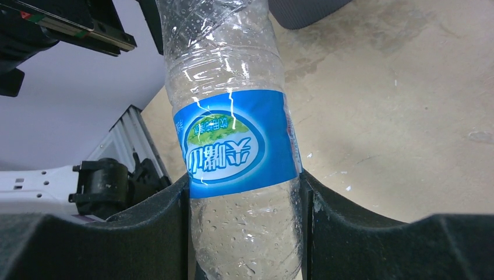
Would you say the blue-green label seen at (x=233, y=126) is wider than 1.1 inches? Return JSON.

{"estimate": true}

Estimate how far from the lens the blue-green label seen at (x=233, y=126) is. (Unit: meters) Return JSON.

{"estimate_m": 0.101}

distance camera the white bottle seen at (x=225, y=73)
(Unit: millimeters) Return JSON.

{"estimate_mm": 108}

